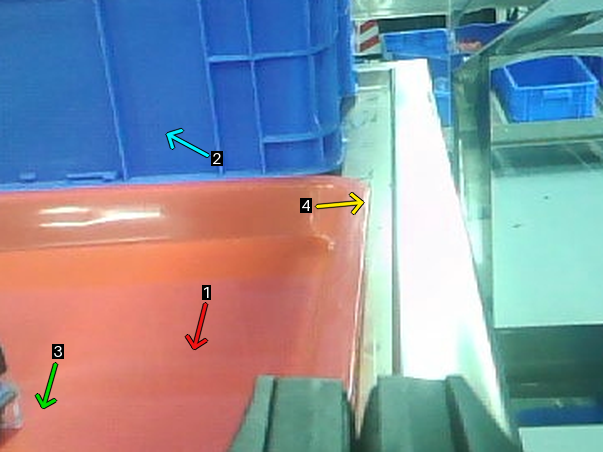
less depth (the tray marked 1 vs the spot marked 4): the tray marked 1
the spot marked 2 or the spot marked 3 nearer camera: the spot marked 3
